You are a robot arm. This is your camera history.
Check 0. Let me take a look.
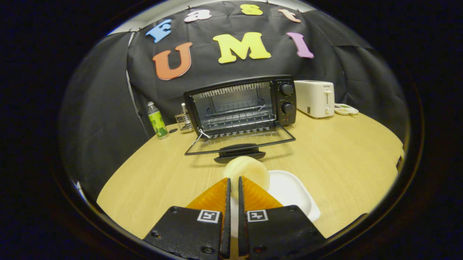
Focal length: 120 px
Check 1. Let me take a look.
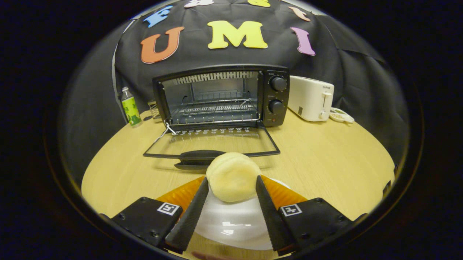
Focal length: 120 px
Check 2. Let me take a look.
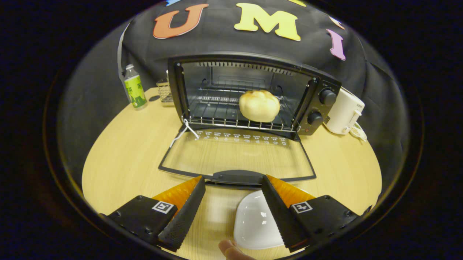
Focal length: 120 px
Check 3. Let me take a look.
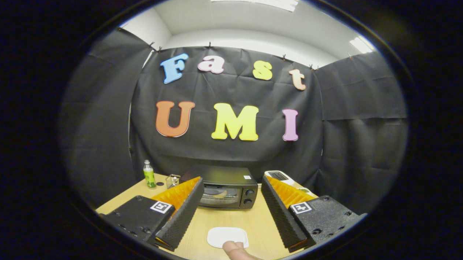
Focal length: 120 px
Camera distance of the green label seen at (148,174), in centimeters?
49.7
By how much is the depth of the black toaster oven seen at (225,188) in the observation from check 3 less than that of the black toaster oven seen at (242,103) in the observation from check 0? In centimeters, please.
14.1
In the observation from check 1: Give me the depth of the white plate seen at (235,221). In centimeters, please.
10.8
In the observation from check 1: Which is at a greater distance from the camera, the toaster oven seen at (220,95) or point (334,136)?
toaster oven seen at (220,95)
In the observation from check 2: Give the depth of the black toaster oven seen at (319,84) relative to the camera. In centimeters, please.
15.6
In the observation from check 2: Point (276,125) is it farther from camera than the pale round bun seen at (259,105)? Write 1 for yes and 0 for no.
1
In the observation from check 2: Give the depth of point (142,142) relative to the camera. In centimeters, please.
24.6
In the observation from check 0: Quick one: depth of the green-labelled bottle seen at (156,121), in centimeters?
48.0
